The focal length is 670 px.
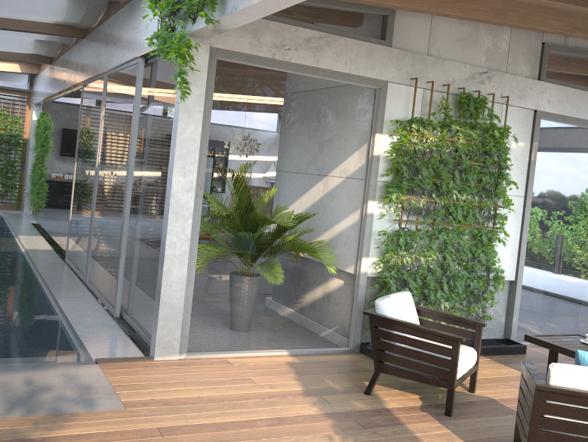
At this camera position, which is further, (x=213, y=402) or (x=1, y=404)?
(x=213, y=402)

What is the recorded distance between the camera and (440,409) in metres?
5.14

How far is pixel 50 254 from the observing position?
10.9 metres

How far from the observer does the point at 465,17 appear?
6.16m

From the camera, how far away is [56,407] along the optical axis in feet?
14.6

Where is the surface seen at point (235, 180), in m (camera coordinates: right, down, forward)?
(-0.51, -0.35, 5.87)

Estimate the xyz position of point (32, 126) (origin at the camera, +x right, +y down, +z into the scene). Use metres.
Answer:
(-6.51, -2.35, 16.75)

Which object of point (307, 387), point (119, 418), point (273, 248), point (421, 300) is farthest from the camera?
point (421, 300)

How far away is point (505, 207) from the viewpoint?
6956mm

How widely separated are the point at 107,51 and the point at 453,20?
4379mm

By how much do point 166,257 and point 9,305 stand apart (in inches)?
110

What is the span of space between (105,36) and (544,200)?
586 cm

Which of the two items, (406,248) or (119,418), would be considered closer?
(119,418)

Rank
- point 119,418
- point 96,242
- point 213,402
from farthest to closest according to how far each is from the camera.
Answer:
point 96,242 → point 213,402 → point 119,418

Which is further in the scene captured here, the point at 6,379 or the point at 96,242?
the point at 96,242

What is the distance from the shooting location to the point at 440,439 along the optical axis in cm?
453

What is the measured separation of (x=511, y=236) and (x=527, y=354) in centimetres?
128

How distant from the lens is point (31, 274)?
9332 millimetres

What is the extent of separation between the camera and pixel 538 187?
7489 mm

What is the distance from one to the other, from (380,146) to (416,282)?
1.40m

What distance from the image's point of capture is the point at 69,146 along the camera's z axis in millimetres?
19345

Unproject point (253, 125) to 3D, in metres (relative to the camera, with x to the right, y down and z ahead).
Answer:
(-0.35, -0.84, 5.88)

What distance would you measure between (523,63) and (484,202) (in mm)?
1668
